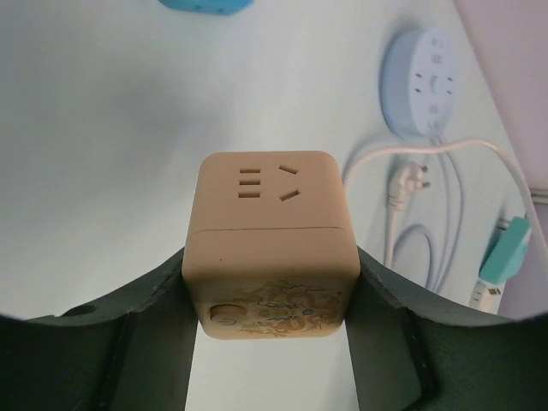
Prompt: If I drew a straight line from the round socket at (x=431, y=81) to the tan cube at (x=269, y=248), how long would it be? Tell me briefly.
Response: Around 28.6 cm, point to point.

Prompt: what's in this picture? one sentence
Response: a gripper with dark fingers is at a tan cube-shaped socket over a white surface, with a round white power socket, a white plug, cables and a couple of teal items around it.

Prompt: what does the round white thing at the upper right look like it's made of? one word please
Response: plastic

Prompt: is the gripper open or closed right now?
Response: it's partly open, with its fingers on either side of a tan block.

